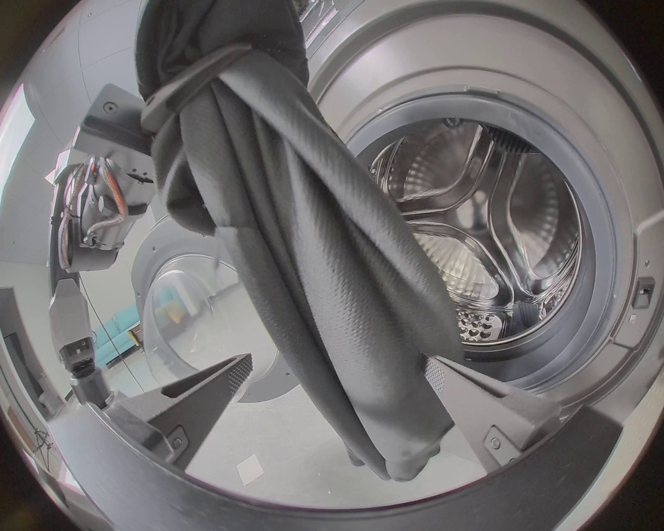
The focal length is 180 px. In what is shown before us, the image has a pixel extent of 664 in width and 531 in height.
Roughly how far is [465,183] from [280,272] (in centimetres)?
40.2

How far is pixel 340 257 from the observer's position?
0.241 feet

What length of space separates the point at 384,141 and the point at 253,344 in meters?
0.371

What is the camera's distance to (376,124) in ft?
0.392

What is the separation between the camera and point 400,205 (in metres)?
0.440

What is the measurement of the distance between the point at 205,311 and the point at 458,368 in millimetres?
375

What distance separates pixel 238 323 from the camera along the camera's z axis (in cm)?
29.7

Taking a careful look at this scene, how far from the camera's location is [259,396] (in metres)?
0.342

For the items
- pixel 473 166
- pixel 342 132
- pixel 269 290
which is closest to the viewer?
pixel 269 290

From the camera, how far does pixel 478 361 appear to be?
188mm

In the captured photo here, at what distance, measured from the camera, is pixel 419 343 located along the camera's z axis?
9.5cm

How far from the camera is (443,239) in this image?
40.2cm

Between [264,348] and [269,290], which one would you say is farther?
[264,348]

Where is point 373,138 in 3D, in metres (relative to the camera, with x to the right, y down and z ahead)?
(0.034, -0.105, 0.129)

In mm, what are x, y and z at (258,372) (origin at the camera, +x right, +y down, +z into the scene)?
(-157, 227, 327)

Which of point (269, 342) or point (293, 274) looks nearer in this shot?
point (293, 274)

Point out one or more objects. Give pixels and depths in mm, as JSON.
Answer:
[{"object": "steel drum", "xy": [484, 235], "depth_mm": 313}]

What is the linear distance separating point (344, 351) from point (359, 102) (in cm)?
19.0
